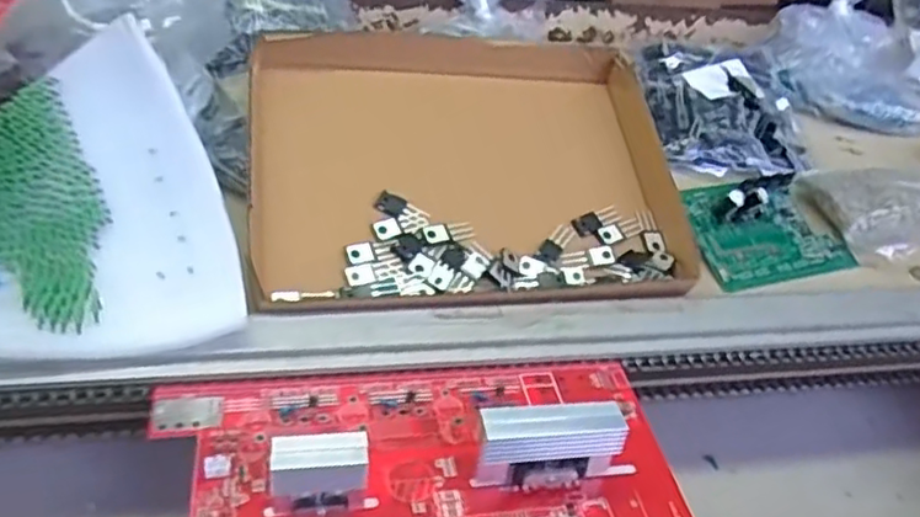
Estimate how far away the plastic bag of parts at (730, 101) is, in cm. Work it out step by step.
Edge pixels: (635, 53), (805, 168)
Actual span ≈ 19.8 cm
Apparent span = √((805 - 635)² + (168 - 53)²) = 205 px
Focal length ≈ 760 px
Distance from the camera = focal length × actual span / apparent span = 760 × 19.8 / 205 = 73.4 cm
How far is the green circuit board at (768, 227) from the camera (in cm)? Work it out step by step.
Edge pixels: (680, 192), (857, 265)
Actual span ≈ 15.3 cm
Apparent span = √((857 - 680)² + (265 - 192)²) = 191 px
Distance from the camera = focal length × actual span / apparent span = 760 × 15.3 / 191 = 60.9 cm
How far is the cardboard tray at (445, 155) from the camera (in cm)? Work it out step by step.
Edge pixels: (248, 214), (686, 214)
Actual span ≈ 33.5 cm
Apparent span = 686 - 248 = 438 px
Distance from the camera = focal length × actual span / apparent span = 760 × 33.5 / 438 = 58.1 cm
